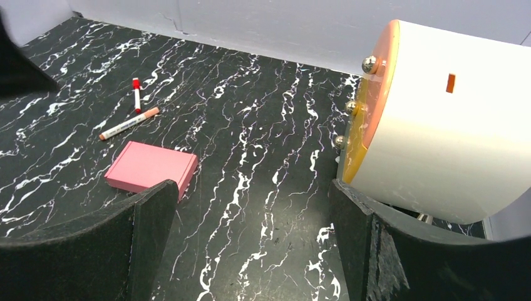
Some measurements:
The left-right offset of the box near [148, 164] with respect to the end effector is 18.6 centimetres to the left.
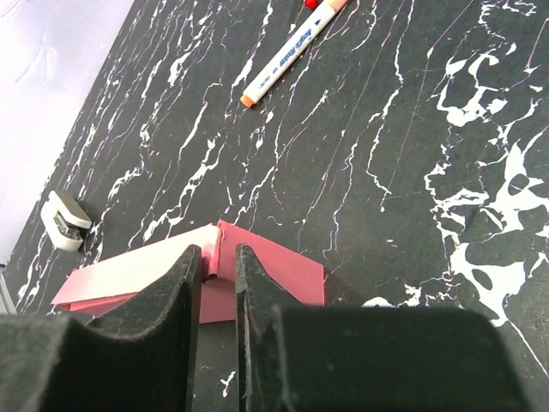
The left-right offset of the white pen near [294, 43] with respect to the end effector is 5.2 centimetres to the right.
